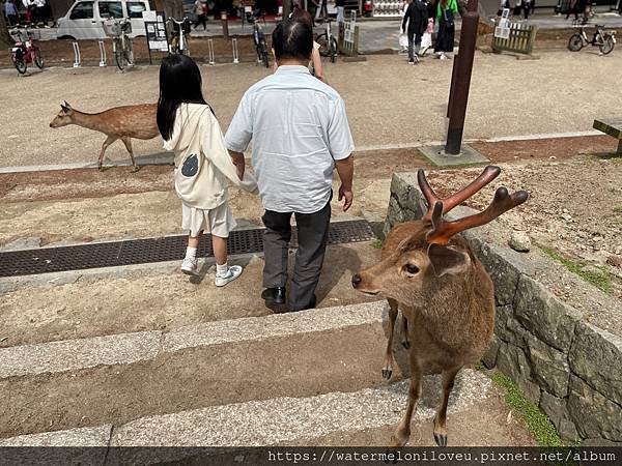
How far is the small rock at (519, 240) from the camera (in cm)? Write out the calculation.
Opposite edges: (507, 241), (531, 241)
Physical size ≈ 14.1 cm
Size in the image = 531 − 507 = 24 px
Focal length ≈ 480 px
Depth = focal length × physical size / size in the image = 480 × 14.1 / 24 = 282.0 cm
